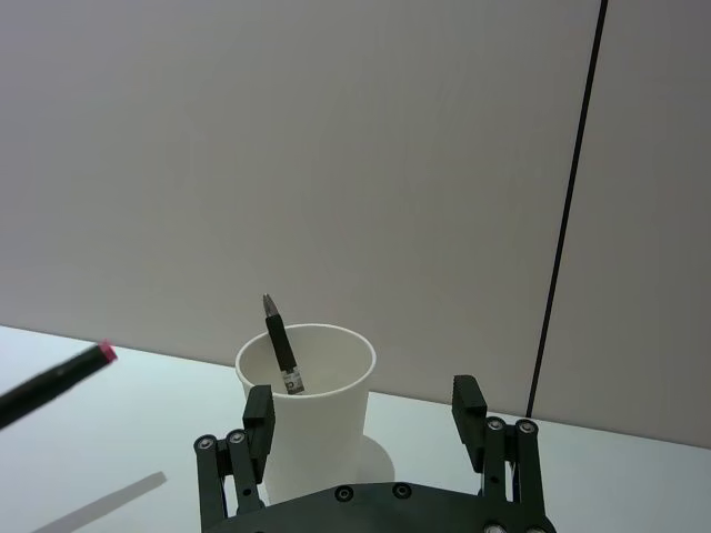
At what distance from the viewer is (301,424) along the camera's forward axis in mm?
249

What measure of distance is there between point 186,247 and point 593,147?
0.372 m

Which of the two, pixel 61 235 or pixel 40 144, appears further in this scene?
pixel 61 235

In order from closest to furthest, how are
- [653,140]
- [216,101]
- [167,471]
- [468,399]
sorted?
1. [468,399]
2. [653,140]
3. [167,471]
4. [216,101]

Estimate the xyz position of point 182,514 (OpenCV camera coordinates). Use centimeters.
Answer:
(-12.1, 17.6, 30.8)

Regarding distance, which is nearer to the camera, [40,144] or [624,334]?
[624,334]

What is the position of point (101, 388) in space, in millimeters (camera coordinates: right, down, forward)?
(-249, 121, 432)

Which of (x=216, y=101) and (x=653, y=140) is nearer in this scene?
(x=653, y=140)

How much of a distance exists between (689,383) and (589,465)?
0.348 ft

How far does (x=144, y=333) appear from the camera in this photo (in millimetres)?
497

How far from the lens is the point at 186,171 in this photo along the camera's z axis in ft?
1.352

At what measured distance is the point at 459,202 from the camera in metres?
0.353

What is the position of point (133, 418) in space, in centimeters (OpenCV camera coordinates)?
(-19.9, 13.8, 39.6)

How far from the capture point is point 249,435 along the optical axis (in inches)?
5.76

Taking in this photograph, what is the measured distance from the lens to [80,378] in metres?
0.268

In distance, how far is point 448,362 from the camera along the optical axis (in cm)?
40.5

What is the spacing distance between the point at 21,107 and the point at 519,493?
0.541 metres

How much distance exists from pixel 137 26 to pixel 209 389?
341 millimetres

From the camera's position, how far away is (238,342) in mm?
465

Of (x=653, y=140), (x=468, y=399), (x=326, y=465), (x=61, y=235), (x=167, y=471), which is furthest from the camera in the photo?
(x=61, y=235)

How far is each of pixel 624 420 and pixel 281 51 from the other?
0.426 metres

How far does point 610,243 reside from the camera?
33.1 cm

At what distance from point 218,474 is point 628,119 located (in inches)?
13.02
